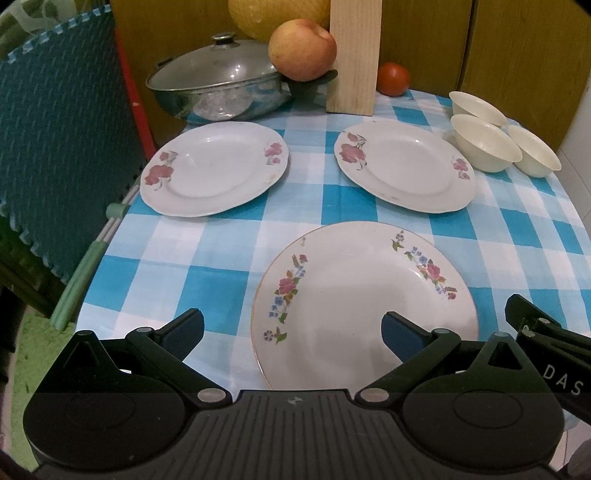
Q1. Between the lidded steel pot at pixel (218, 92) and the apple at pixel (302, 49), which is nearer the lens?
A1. apple

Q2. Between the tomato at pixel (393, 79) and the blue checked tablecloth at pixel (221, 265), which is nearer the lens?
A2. blue checked tablecloth

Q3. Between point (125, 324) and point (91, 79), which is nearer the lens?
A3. point (125, 324)

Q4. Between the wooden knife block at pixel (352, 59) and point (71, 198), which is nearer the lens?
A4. wooden knife block at pixel (352, 59)

